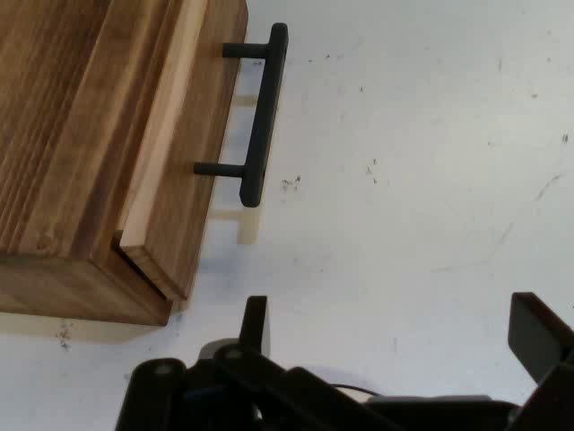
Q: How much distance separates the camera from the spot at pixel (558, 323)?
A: Approximately 14.6cm
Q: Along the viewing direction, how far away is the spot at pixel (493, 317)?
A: Approximately 41.0cm
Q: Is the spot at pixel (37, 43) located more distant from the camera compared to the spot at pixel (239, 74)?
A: No
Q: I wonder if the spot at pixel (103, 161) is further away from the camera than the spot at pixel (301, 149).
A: No
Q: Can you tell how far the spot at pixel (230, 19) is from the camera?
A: Approximately 50.5cm
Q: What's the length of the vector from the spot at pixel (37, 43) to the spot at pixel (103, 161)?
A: Approximately 12.9cm
